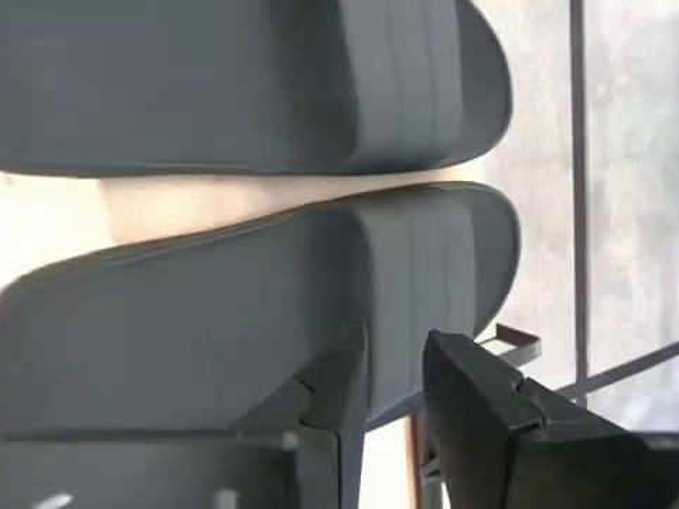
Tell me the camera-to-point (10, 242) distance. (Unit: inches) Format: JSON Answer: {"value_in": 11}
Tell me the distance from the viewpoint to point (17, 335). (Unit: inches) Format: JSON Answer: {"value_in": 6}
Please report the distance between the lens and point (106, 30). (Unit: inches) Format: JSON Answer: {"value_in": 6}
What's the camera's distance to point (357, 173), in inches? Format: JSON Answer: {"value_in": 7}
